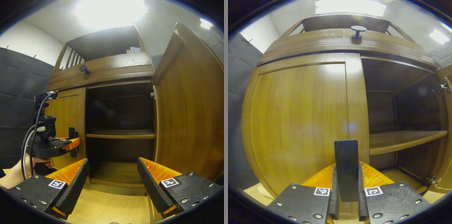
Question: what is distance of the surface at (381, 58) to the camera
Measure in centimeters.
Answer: 19.9 centimetres

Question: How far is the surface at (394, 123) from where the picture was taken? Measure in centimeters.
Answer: 48.6 centimetres

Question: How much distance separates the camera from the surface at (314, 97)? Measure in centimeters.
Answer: 17.1 centimetres

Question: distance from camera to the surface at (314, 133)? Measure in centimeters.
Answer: 16.2 centimetres

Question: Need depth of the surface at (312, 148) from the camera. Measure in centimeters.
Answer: 15.7 centimetres

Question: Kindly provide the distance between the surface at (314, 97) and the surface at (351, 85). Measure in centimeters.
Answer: 7.0 centimetres

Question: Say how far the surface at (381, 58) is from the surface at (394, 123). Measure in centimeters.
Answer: 41.1 centimetres

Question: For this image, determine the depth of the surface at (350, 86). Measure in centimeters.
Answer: 16.8 centimetres

